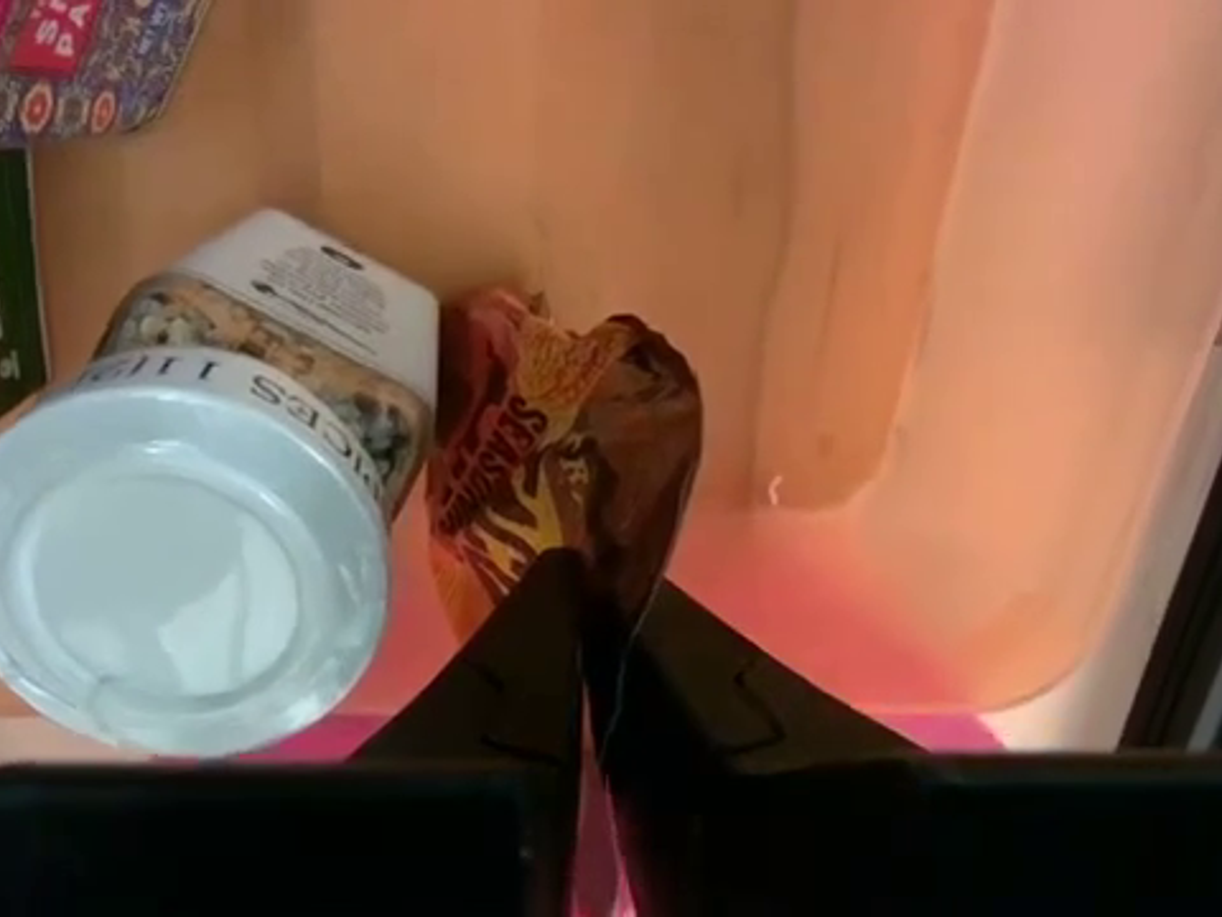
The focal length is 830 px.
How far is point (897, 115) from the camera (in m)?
0.177
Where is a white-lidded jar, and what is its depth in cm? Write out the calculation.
Position in the image: (176, 508)
Edge pixels: (43, 398), (388, 585)
Apparent size = √((388 − 43)² + (585 − 398)²) = 392 px
Physical size ≈ 3.9 cm
Distance = focal length × physical size / apparent size = 830 × 3.9 / 392 = 8.3 cm
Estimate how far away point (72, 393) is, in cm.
8.0
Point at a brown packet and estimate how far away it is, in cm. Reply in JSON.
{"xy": [566, 416], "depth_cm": 11.1}
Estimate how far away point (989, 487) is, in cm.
21.4
